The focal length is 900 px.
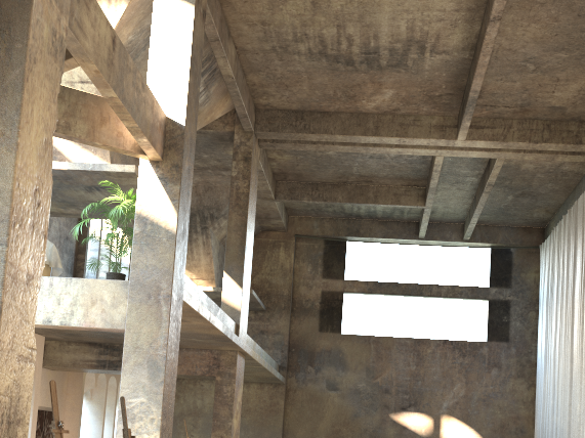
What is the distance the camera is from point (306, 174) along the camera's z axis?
25.3 m

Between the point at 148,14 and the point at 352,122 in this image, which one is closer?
the point at 148,14

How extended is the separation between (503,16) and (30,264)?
12.0m

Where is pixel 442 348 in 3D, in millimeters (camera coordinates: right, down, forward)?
(4799, 4130, 28508)

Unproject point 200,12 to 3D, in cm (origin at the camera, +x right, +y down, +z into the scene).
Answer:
(-135, -298, 1388)

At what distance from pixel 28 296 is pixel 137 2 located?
9852mm

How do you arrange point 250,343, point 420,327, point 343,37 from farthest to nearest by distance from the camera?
point 420,327 > point 250,343 > point 343,37

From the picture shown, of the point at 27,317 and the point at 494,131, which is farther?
the point at 494,131

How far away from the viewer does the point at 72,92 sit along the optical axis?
12394 millimetres

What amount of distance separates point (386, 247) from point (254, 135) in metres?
38.7

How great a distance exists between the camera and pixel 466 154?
21148 mm

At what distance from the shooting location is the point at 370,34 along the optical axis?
55.8ft

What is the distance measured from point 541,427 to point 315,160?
1010 centimetres

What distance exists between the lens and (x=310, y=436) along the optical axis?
2814 cm

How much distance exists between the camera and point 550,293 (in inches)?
1024

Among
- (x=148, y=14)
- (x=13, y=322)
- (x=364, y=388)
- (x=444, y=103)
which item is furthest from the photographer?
(x=364, y=388)

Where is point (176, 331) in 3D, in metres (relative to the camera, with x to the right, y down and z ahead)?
(-1.66, 1.60, 12.83)

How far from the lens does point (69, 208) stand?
702 inches

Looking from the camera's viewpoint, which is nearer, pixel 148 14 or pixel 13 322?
pixel 13 322

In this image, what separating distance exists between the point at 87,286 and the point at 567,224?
1559 centimetres

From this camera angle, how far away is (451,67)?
1807 centimetres

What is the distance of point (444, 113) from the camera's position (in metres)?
20.3

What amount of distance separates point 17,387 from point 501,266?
24.8m
